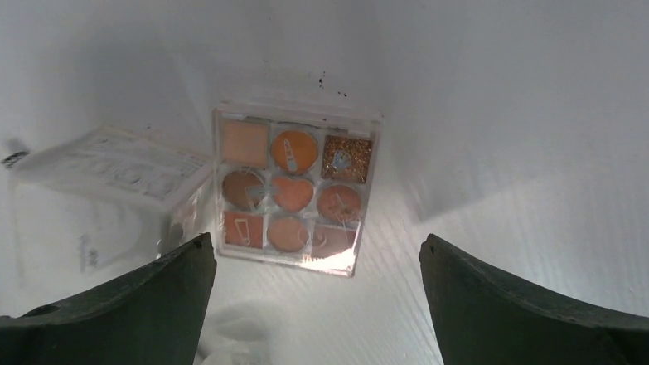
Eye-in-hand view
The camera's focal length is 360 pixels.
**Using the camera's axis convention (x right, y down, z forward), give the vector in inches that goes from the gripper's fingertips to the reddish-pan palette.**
(-0.4, -0.7, 0.1)

